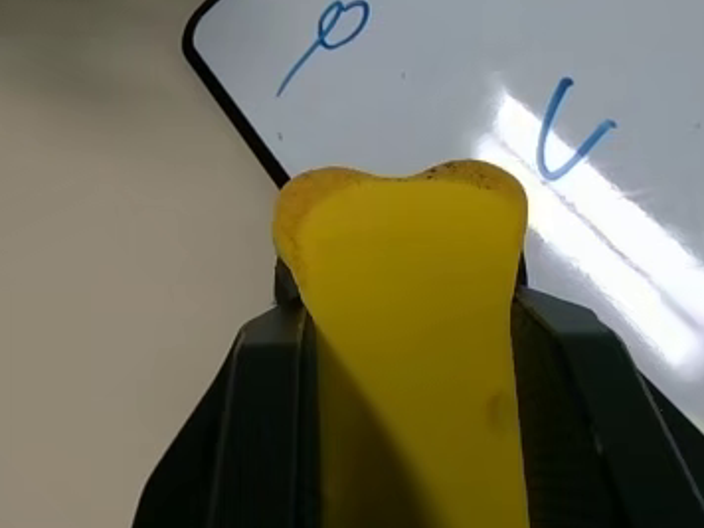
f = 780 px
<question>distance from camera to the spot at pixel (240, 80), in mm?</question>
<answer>250 mm</answer>
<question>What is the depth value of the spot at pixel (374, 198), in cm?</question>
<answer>10.0 cm</answer>
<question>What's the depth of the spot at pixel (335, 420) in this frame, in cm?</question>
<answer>8.9 cm</answer>
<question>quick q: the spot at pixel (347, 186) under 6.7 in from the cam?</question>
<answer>yep</answer>
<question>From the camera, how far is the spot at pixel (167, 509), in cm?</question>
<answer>6.5 cm</answer>
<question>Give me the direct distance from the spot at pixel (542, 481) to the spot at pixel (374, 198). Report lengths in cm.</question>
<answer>3.9 cm</answer>
